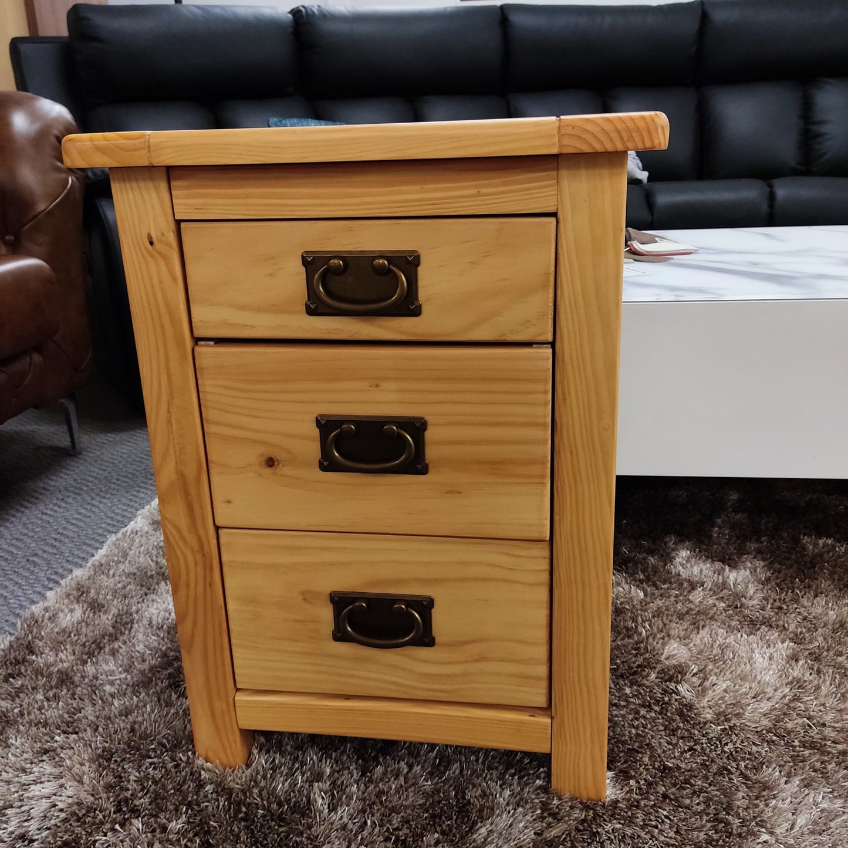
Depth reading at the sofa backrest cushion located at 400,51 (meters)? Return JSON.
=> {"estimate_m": 2.9}
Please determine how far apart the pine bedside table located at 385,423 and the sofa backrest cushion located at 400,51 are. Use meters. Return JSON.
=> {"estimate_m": 1.9}
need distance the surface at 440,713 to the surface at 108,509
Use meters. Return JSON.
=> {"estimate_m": 1.0}
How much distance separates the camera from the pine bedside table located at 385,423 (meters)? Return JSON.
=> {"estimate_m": 1.2}
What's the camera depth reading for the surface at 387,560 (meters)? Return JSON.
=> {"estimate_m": 1.2}
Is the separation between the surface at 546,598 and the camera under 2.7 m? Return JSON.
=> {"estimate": true}
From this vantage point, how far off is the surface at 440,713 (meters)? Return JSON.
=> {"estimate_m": 1.3}
